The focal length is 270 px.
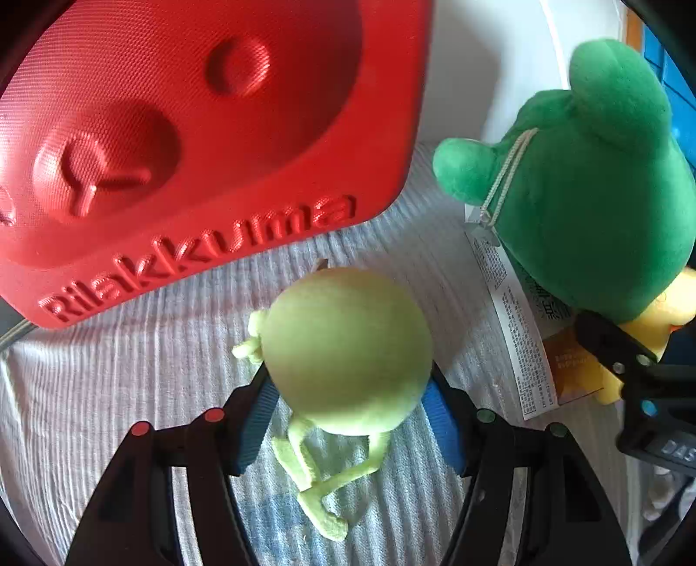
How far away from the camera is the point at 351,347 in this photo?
7.3cm

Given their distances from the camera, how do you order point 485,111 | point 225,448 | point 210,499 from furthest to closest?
point 485,111 → point 225,448 → point 210,499

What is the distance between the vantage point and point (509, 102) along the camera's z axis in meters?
0.26

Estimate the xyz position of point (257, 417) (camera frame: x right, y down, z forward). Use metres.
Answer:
(-0.029, 0.041, 0.078)

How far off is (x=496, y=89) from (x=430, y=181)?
23.0cm

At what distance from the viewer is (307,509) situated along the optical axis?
71 millimetres

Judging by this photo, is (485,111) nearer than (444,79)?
No

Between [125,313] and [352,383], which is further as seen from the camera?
[125,313]

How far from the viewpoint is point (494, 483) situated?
1.78 inches

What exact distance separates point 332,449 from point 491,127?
42.5 cm

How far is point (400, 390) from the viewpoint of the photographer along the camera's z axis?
0.253 feet

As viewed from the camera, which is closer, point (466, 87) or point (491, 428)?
point (491, 428)

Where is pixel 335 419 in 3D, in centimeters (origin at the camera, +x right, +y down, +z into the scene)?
(-0.3, 3.8, 7.6)

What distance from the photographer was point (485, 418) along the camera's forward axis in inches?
2.78

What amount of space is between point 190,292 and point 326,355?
10.7 cm

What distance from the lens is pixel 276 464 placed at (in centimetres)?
9.3

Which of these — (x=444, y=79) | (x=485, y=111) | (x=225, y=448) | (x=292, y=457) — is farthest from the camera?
(x=485, y=111)

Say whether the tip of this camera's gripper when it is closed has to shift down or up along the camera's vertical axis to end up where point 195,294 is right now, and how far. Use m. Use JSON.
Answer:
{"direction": "up", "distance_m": 0.034}

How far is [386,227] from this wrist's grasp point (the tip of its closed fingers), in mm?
89

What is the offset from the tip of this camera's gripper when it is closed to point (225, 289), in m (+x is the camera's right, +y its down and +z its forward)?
(-0.067, -0.037, 0.008)

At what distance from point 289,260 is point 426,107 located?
25.2cm

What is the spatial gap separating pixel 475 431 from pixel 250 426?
2.73 inches

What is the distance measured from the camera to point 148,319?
12.5 cm

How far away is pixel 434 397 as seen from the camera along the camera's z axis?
9.0 cm

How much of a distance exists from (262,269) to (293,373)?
3.35 inches

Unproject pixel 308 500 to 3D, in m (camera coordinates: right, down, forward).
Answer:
(-0.013, 0.072, 0.072)

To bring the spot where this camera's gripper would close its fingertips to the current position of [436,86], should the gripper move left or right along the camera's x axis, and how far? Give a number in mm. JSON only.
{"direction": "right", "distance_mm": 102}
